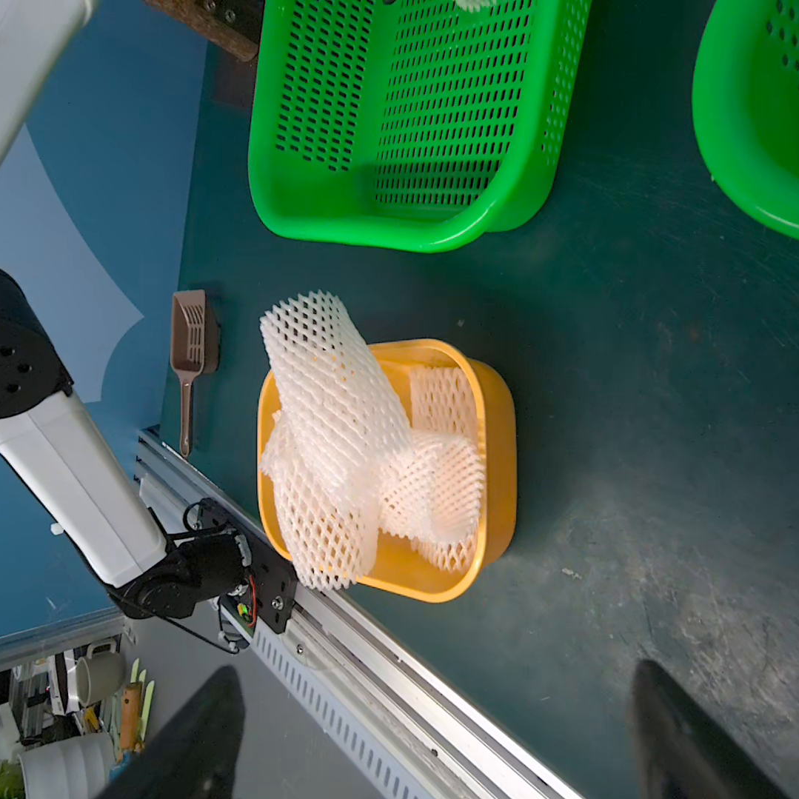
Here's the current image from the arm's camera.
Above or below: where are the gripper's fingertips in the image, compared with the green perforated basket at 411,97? below
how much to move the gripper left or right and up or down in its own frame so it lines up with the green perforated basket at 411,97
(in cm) left by 1.6 centimeters, up by 12.5 centimeters
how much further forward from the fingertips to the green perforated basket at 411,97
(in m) about 0.428 meters
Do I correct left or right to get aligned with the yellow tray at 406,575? left
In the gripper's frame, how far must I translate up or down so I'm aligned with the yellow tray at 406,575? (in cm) down by 17.0 centimeters
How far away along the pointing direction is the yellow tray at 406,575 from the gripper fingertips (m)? about 0.213 meters
